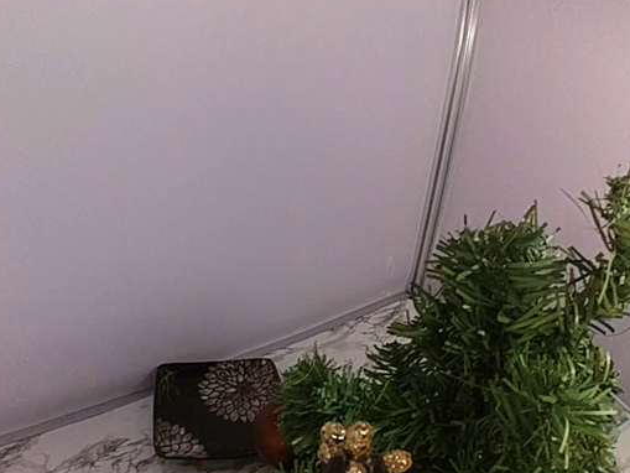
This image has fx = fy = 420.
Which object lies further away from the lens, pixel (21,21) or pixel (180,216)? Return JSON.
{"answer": "pixel (180,216)"}
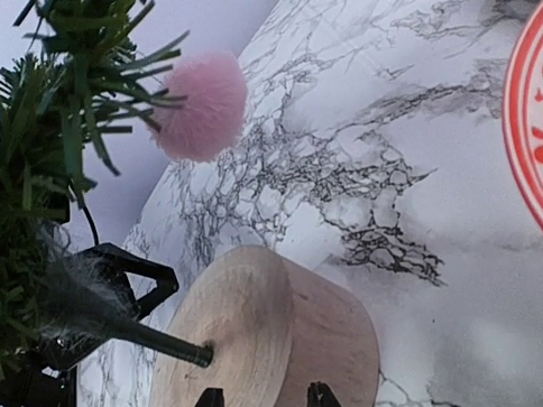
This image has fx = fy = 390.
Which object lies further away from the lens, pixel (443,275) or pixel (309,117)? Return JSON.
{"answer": "pixel (309,117)"}
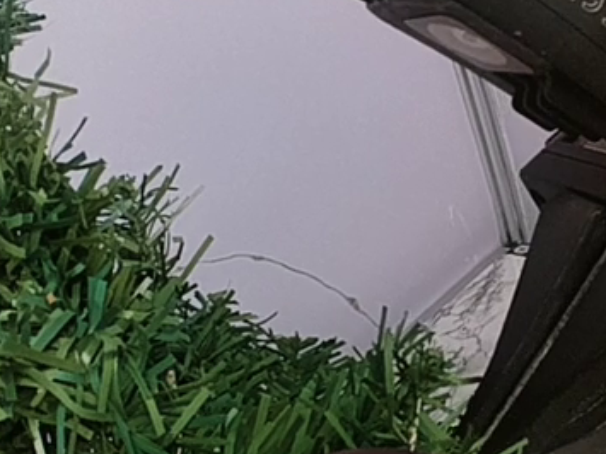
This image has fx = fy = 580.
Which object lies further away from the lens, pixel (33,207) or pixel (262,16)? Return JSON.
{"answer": "pixel (262,16)"}
